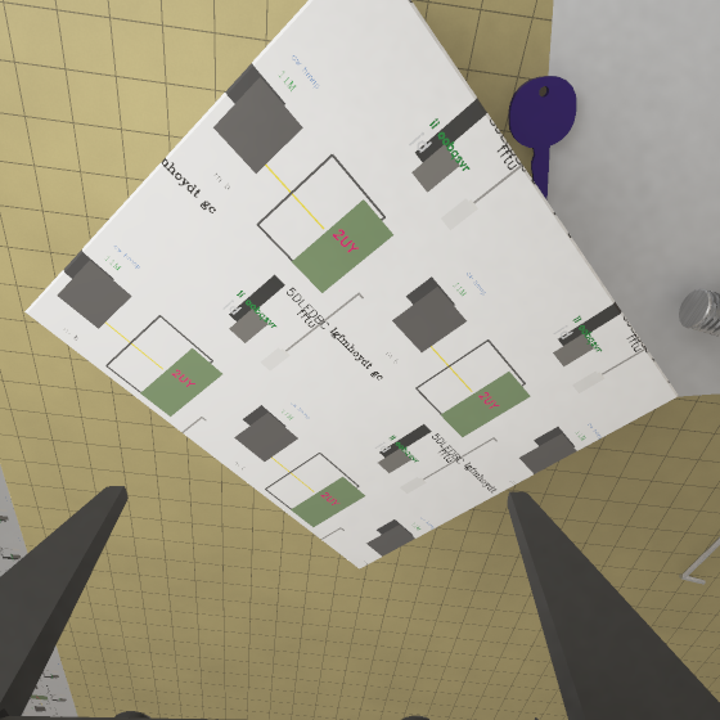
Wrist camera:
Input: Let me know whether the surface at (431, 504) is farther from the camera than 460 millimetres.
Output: No
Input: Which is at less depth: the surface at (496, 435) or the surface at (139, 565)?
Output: The surface at (496, 435)
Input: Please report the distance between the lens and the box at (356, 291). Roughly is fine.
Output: 167 millimetres
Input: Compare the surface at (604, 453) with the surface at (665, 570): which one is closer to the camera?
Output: The surface at (604, 453)
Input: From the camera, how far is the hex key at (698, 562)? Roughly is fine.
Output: 364 millimetres
